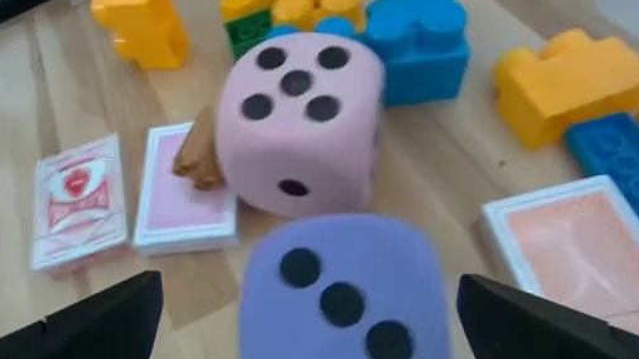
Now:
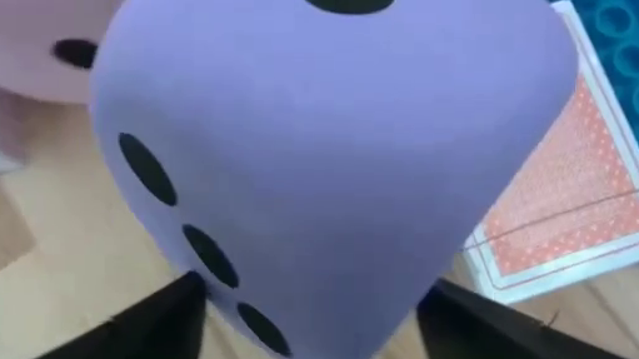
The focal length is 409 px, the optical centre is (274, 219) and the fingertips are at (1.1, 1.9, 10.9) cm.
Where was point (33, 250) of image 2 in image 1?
[238, 300]
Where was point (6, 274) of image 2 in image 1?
[220, 314]
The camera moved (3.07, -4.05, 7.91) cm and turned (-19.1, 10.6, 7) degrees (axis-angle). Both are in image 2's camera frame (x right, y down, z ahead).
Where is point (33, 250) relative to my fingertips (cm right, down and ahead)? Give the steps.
Match in image 1: (238, 300)
Lens distortion: small
With the camera's turn undone = (238, 300) rotated by (19.1, -10.6, -7) degrees = (162, 171)
Shift in x = 162 - 33 = 129 px
Pixels from centre = 162 - 274 = -112 px
Depth = (focal length * move right - pixels from centre * move ahead) / shift = (409 * 3.07 - (-112) * 7.91) / 129 = (1255.63 - (-885.92)) / 129 = 2141.55 / 129 = 16.6 cm
Right of the camera = (x - centre x) * depth / focal length = (33 - 274) * 16.6 / 409 = -9.8 cm
Down from the camera = (y - centre y) * depth / focal length = (250 - 219) * 16.6 / 409 = 1.3 cm
Offset = (right, down, depth) - fingertips = (-9.8, 1.3, 16.6) - (1.1, 1.9, 10.9) = (-10.9, -0.6, 5.7) cm
Is that point where the fingertips would close? no
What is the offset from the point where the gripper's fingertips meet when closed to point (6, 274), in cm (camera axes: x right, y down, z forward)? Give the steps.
Match in image 1: (220, 314)
Lens distortion: small
With the camera's turn undone = (220, 314) rotated by (19.1, -10.6, -7) degrees = (146, 188)
Shift in x = 146 - 6 = 140 px
Pixels from centre = 146 - 274 = -128 px
Depth = (focal length * move right - pixels from centre * move ahead) / shift = (409 * 3.07 - (-128) * 7.91) / 140 = (1255.63 - (-1012.48)) / 140 = 2268.11 / 140 = 16.2 cm
Right of the camera = (x - centre x) * depth / focal length = (6 - 274) * 16.2 / 409 = -10.6 cm
Down from the camera = (y - centre y) * depth / focal length = (274 - 219) * 16.2 / 409 = 2.2 cm
Offset = (right, down, depth) - fingertips = (-10.6, 2.2, 16.2) - (1.1, 1.9, 10.9) = (-11.7, 0.3, 5.3) cm
Is that point where the fingertips would close? no
